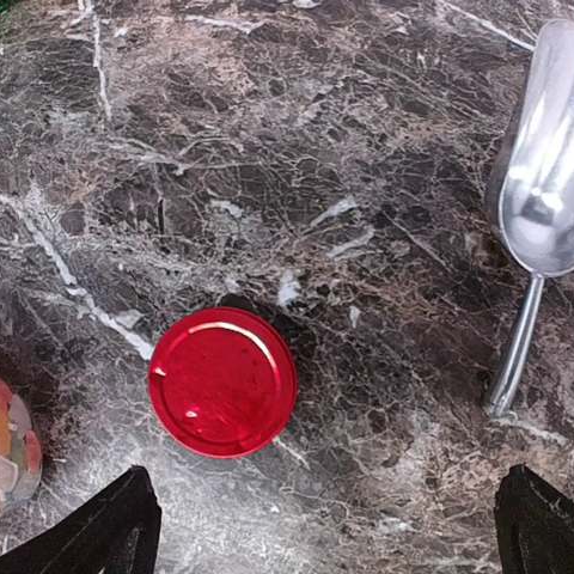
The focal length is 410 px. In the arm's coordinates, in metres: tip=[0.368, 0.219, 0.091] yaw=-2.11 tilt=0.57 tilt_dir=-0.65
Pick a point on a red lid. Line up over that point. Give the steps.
Red lid: pixel (221, 370)
Where the gripper would land: (315, 429)
Offset right in the image ≈ -0.038 m
Offset up in the image ≈ 0.027 m
Image right, in the arm's axes = (cos(yaw), sin(yaw)) = (cos(-2.11), sin(-2.11)) = (-0.513, -0.858)
Image up, in the arm's axes = (-sin(yaw), cos(yaw)) = (0.858, -0.513)
Move = offset right × image right + offset up × image up = -0.038 × (-0.513, -0.858) + 0.027 × (0.858, -0.513) = (0.043, 0.019) m
Goal = tip + move = (0.368, 0.219) + (0.043, 0.019) = (0.411, 0.238) m
Length of the move = √(0.043² + 0.019²) = 0.047 m
Already lined up (within 0.02 m)? 0.047 ≥ 0.02, so no
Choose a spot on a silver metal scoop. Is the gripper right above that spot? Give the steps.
Silver metal scoop: pixel (556, 173)
Where the gripper would land: (315, 429)
Offset right in the image ≈ 0.098 m
Offset up in the image ≈ 0.104 m
Image right, in the arm's axes = (cos(yaw), sin(yaw)) = (cos(-2.11), sin(-2.11)) = (-0.513, -0.858)
Image up, in the arm's axes = (-sin(yaw), cos(yaw)) = (0.858, -0.513)
Move = offset right × image right + offset up × image up = 0.098 × (-0.513, -0.858) + 0.104 × (0.858, -0.513) = (0.039, -0.137) m
Goal = tip + move = (0.368, 0.219) + (0.039, -0.137) = (0.407, 0.082) m
Length of the move = √(0.039² + (-0.137)²) = 0.142 m
Lined up (within 0.02 m)? 0.142 ≥ 0.02, so no
